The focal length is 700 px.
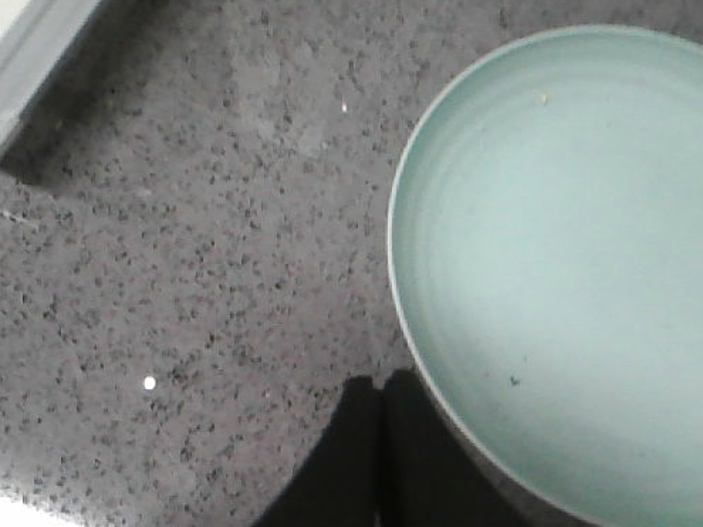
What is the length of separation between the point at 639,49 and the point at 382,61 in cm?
10.9

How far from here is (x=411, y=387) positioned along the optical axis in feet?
0.366

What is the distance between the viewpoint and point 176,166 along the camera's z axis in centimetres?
27.1

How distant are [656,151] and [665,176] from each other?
0.040ft

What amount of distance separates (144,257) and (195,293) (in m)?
0.023

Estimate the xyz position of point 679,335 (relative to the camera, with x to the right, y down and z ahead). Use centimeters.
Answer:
(12.9, 2.8, 27.2)

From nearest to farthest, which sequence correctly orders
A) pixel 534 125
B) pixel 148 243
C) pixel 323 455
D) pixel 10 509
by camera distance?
1. pixel 323 455
2. pixel 10 509
3. pixel 148 243
4. pixel 534 125

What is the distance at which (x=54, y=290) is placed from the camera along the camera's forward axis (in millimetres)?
252

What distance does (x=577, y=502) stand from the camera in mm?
233

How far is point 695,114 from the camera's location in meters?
0.299

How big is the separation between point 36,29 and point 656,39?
0.241m

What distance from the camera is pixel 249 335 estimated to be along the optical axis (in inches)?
10.06

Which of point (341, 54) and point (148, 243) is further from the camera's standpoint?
point (341, 54)

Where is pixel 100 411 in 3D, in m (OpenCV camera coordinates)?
(-0.084, 0.049, 0.242)

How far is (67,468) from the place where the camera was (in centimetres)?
23.6

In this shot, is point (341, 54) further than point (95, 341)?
Yes

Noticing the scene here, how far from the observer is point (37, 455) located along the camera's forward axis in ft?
0.775

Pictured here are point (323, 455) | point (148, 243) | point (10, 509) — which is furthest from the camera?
point (148, 243)

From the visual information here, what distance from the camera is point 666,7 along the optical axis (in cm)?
32.6

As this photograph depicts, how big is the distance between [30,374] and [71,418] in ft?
0.068

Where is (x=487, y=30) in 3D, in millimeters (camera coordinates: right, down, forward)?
(61, -104, 309)

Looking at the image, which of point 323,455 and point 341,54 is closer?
point 323,455

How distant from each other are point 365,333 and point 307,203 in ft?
0.182
